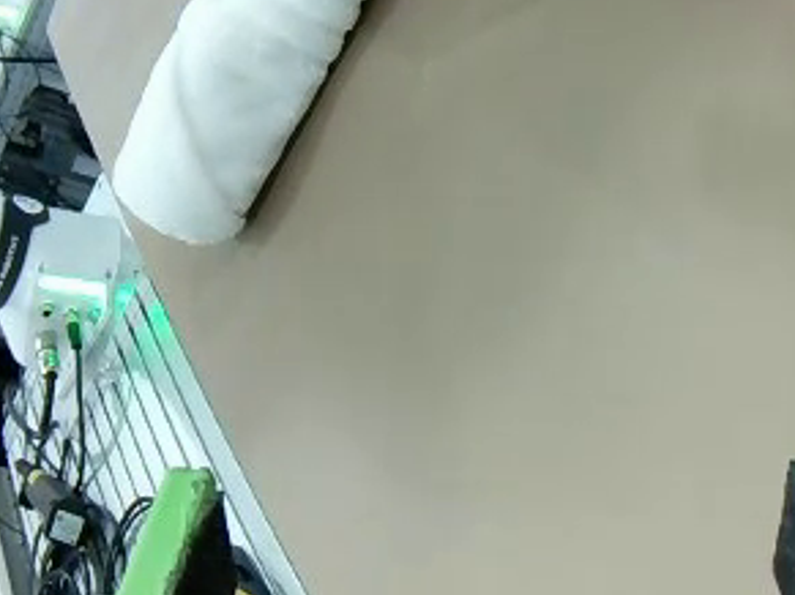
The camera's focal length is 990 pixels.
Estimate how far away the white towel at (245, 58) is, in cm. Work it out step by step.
Real span ≈ 8.8 cm
Edges: (179, 21), (315, 97)
Span in pixels = sqrt((315 - 179)^2 + (97 - 21)^2) = 156 px
Depth = focal length * real span / span in pixels = 990 * 8.8 / 156 = 55.8 cm
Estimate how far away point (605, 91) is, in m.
0.398
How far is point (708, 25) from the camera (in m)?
0.367
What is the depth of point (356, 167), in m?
0.507
